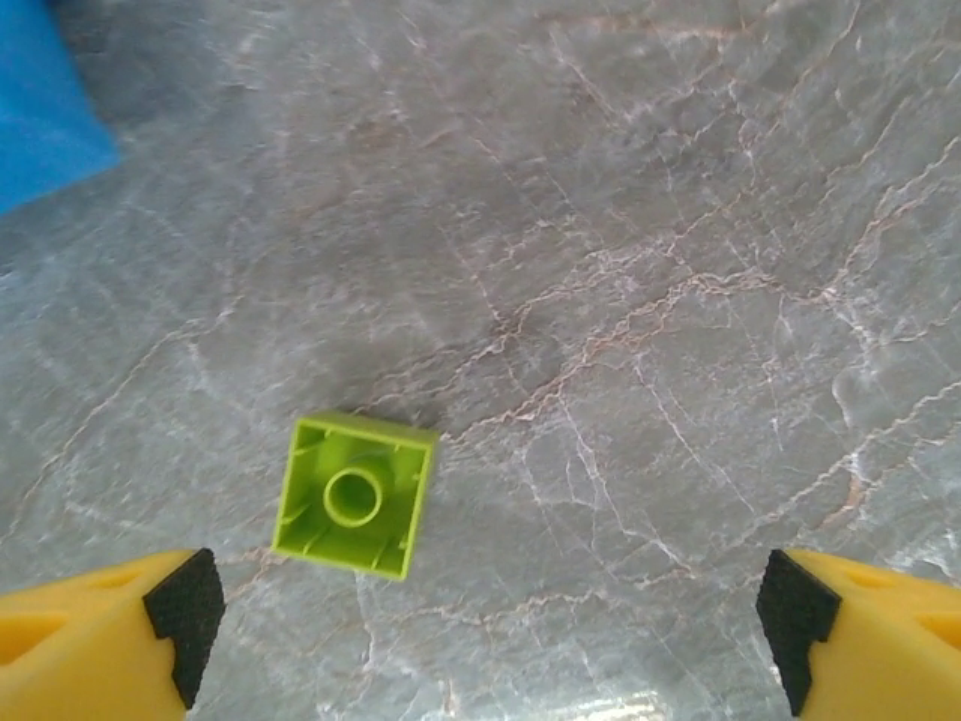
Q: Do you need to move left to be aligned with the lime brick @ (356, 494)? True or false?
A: true
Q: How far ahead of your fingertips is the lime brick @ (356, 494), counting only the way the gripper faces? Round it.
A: 5 centimetres ahead.
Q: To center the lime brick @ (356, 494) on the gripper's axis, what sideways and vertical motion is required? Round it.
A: Shift 3 centimetres to the left and 2 centimetres down.
